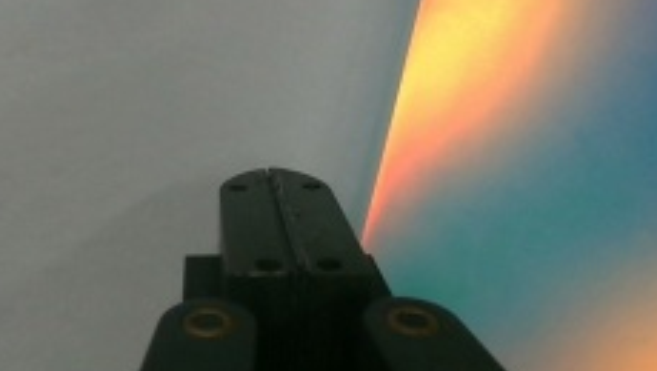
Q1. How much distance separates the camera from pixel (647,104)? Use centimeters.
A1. 12 centimeters

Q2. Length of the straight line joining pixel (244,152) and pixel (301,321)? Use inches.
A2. 2 inches

